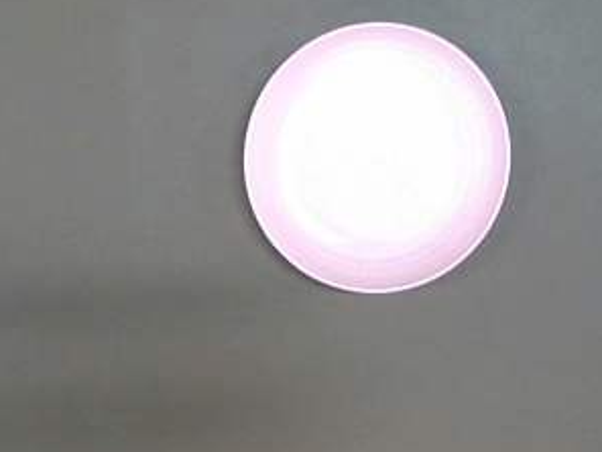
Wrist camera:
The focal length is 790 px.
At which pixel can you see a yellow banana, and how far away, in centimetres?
I don't see any yellow banana in this image.

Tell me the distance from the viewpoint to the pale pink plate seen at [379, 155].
Around 60.9 cm.

